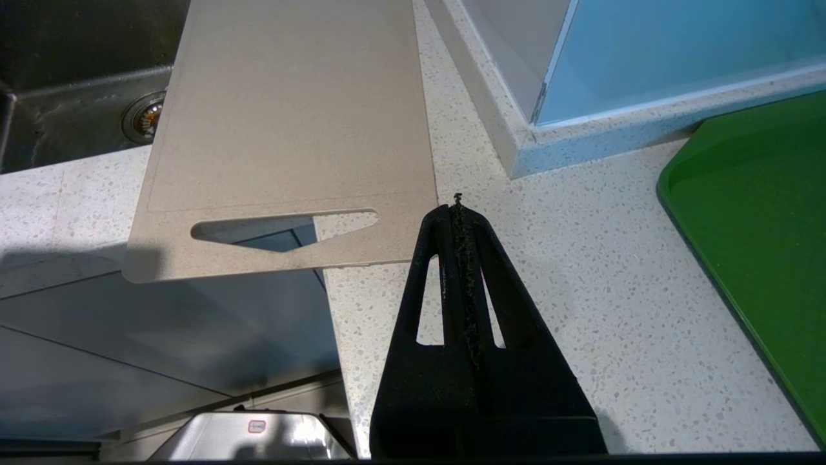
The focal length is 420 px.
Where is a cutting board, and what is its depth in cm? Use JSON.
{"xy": [293, 139], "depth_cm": 37.0}
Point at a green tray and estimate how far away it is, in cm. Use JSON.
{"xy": [741, 186], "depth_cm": 34.8}
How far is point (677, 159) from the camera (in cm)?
33.8
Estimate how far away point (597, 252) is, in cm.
32.2
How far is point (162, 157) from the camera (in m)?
0.367
